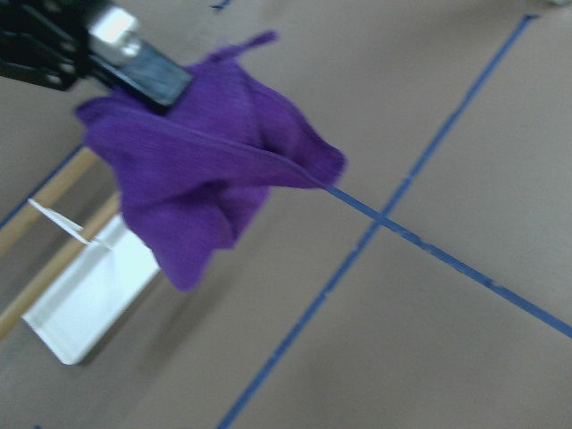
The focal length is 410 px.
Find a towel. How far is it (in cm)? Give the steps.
Position in the image: (206, 171)
Opposite edges: (121, 204), (295, 106)
Size in pixels = sqrt((295 - 121)^2 + (204 - 106)^2) = 200 px
Actual size ≈ 11.3 cm
Distance from the camera = focal length * actual size / size in pixels = 410 * 11.3 / 200 = 23.2 cm
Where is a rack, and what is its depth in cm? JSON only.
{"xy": [86, 295], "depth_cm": 48.5}
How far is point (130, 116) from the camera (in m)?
0.212
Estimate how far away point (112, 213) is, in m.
0.417
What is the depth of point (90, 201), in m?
0.537
